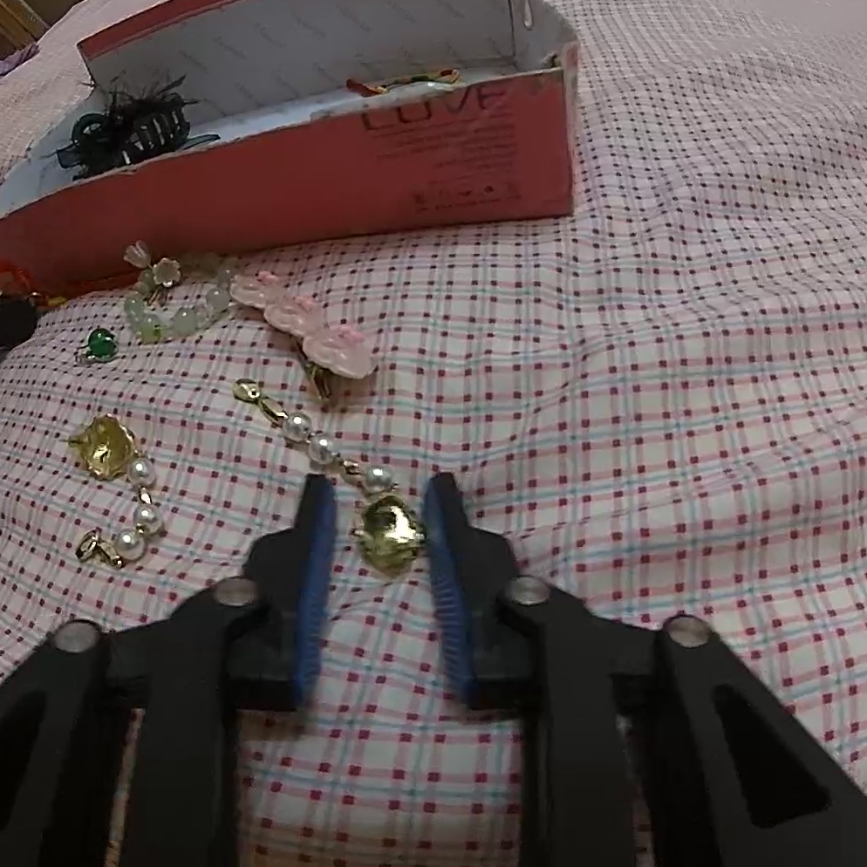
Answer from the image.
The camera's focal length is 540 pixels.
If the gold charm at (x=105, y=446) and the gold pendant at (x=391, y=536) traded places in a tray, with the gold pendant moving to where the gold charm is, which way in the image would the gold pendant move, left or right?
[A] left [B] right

A

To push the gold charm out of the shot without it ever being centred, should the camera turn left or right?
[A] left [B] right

B

